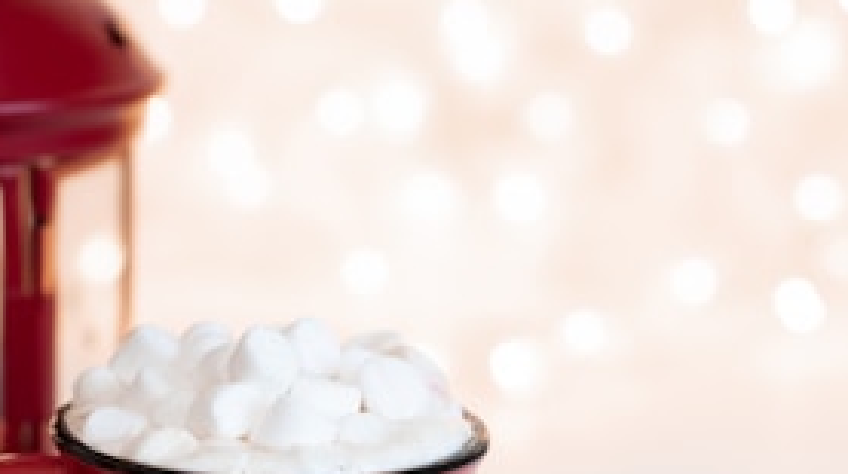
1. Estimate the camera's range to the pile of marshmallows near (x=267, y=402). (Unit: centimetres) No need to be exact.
80 cm.
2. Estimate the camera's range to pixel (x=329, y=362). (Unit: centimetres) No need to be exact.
82 cm.
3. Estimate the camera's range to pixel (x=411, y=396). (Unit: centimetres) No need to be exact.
81 cm.
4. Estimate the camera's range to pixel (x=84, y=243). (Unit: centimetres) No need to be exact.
97 cm.
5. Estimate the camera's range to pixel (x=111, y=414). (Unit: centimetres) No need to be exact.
81 cm.
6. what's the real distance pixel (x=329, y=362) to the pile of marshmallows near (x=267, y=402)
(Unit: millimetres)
25 mm.
